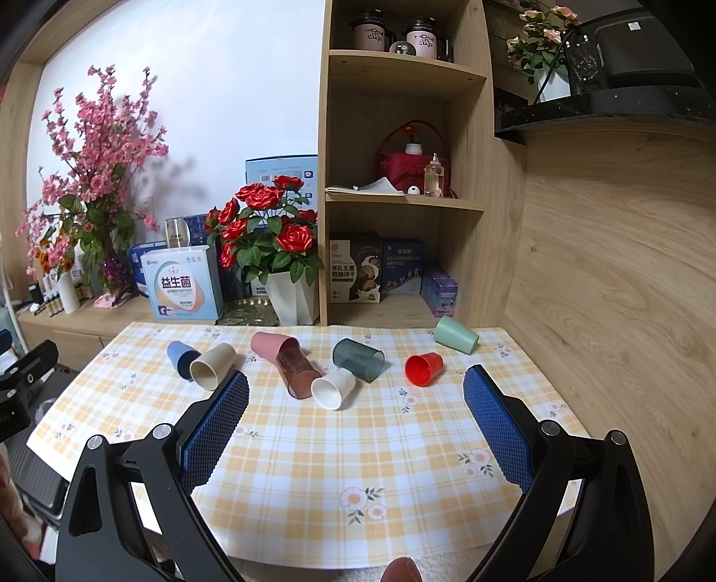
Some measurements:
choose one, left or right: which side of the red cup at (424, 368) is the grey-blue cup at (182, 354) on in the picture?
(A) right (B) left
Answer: B
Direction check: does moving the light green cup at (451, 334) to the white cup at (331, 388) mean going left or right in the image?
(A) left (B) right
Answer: A
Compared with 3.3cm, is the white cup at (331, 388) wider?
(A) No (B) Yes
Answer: B
